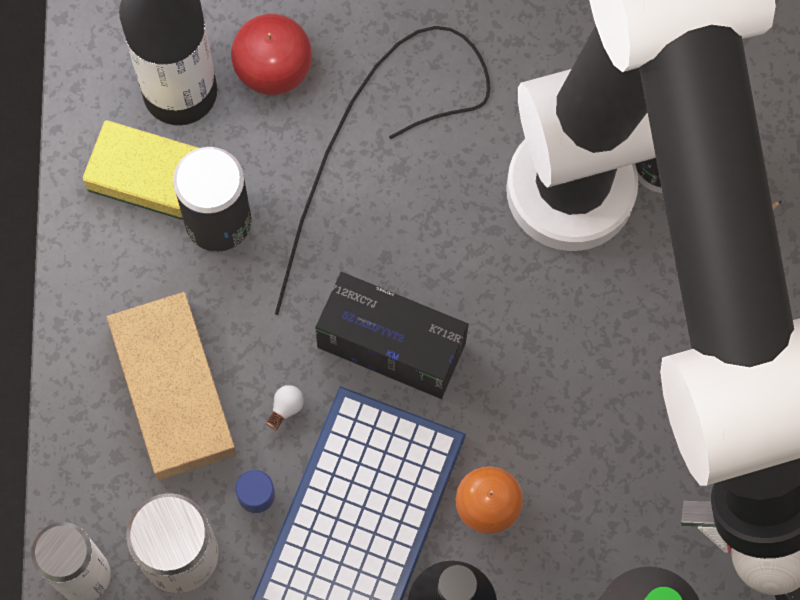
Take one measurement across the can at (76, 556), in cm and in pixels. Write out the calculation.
Actual span ~ 5.1 cm
Opposite edges: (50, 584), (92, 541)
Span in the image = sqrt((92 - 50)**2 + (584 - 541)**2) = 60 px
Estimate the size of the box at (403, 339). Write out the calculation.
Actual span ~ 13.5 cm
Opposite edges: (324, 307), (457, 362)
Span in the image = sqrt((457 - 324)**2 + (362 - 307)**2) = 144 px
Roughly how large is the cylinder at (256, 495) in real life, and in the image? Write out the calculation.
Actual span ~ 4.0 cm
Opposite edges: (248, 471), (262, 511)
Span in the image = sqrt((262 - 248)**2 + (511 - 471)**2) = 42 px
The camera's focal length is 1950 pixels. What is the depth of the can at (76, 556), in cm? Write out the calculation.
Distance = focal length * actual span / span in the image = 1950 * 5.1 / 60 = 165.8 cm
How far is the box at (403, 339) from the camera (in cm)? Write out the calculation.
Distance = focal length * actual span / span in the image = 1950 * 13.5 / 144 = 182.8 cm
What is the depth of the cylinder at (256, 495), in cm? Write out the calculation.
Distance = focal length * actual span / span in the image = 1950 * 4.0 / 42 = 185.7 cm
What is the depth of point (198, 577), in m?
1.789
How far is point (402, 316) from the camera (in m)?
1.838
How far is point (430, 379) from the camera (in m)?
1.837
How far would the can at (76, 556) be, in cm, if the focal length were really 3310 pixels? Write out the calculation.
Distance = focal length * actual span / span in the image = 3310 * 5.1 / 60 = 281.4 cm
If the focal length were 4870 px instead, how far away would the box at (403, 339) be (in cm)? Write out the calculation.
Distance = focal length * actual span / span in the image = 4870 * 13.5 / 144 = 456.6 cm
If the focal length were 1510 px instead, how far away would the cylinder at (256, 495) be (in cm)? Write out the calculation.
Distance = focal length * actual span / span in the image = 1510 * 4.0 / 42 = 143.8 cm
